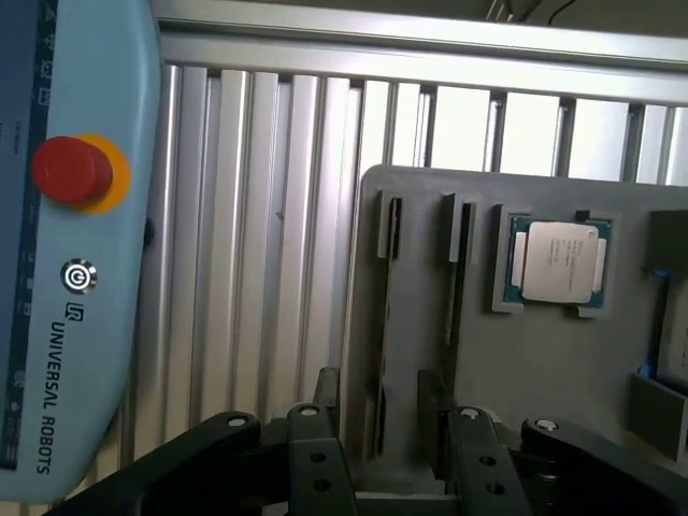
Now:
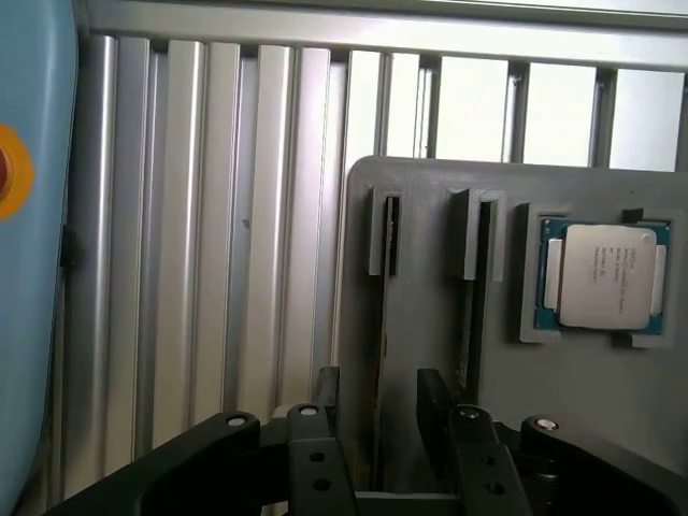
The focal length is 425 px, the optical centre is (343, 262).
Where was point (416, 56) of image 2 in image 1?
[417, 85]
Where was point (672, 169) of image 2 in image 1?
[617, 179]
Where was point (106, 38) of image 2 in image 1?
[173, 67]
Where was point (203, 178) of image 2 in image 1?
[247, 180]
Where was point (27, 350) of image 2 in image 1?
[122, 309]
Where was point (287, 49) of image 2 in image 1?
[315, 78]
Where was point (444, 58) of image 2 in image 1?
[439, 87]
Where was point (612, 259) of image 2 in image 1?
[564, 249]
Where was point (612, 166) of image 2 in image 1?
[570, 175]
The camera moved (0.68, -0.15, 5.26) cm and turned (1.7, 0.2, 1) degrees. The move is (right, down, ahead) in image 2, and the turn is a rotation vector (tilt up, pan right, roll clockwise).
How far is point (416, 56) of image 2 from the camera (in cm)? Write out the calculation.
Same point in image 1: (417, 85)
Lens distortion: small
With the camera's turn undone = (417, 85) rotated by (-1.7, -0.2, -1) degrees = (412, 98)
Shift in y = 98 - 56 = 42 px
Pixels from centre = 98 - 262 = -164 px
Depth = (focal length × move down - pixels from centre × move ahead) / shift = (425 × (-0.15) - (-164) × 5.26) / 42 = (-63.75 - (-862.64)) / 42 = 798.89 / 42 = 19.0 cm
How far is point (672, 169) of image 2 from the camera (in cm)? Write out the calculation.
Same point in image 1: (617, 179)
Lens distortion: small
With the camera's turn undone = (617, 179) rotated by (-1.7, -0.2, -1) degrees = (612, 187)
Shift in x = 612 - 672 = -60 px
Pixels from centre = 612 - 343 = 269 px
Depth = (focal length × move right - pixels from centre × move ahead) / shift = (425 × 0.68 - 269 × 5.26) / (-60) = (289 - 1414.94) / (-60) = -1125.94 / (-60) = 18.8 cm
